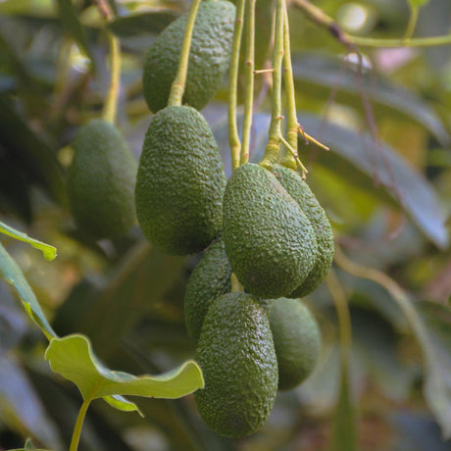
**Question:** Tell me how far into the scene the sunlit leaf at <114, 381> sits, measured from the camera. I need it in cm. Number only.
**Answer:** 64.1

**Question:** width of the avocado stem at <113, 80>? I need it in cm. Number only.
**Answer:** 0.9

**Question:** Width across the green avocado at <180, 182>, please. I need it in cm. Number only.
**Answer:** 5.8

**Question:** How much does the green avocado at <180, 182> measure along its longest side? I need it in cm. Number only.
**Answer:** 9.7

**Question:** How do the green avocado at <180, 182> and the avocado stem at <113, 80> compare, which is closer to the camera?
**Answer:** green avocado

